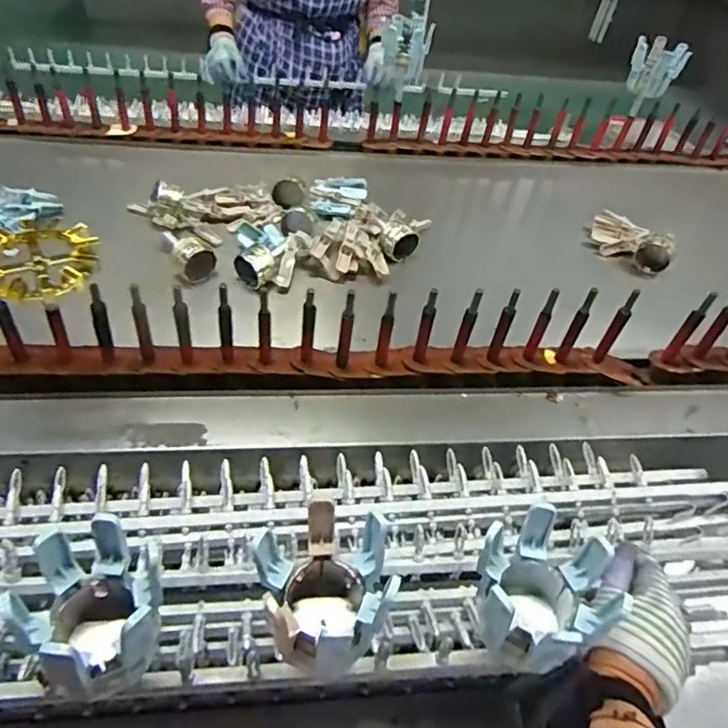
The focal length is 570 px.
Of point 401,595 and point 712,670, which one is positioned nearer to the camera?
point 401,595

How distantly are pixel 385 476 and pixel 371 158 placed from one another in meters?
0.762

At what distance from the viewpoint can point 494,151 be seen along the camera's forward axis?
50.02 inches

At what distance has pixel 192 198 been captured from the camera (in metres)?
0.988

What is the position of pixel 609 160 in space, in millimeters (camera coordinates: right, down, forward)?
(565, -477, 1308)

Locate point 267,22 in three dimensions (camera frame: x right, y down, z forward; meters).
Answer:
(-0.268, -0.949, 1.480)

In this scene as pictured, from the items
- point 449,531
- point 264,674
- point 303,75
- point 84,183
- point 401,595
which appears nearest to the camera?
point 264,674

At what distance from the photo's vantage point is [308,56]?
4.915 feet

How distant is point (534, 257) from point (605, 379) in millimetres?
614

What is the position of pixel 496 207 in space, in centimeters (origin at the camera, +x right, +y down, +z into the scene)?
(31.6, -38.4, 135.8)

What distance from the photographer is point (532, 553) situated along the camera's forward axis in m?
0.494

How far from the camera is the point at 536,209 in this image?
4.400 feet

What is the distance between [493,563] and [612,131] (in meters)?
1.168

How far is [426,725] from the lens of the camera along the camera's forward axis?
0.704 meters

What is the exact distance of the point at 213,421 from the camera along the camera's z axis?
728mm

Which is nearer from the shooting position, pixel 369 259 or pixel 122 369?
pixel 122 369

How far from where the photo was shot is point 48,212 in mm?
945

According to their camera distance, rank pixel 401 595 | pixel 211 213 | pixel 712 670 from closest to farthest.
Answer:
pixel 401 595 → pixel 712 670 → pixel 211 213

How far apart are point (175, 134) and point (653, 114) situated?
3.487ft

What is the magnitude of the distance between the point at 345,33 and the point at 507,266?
812mm

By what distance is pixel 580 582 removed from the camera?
472mm

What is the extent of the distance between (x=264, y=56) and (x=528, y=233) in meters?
0.884
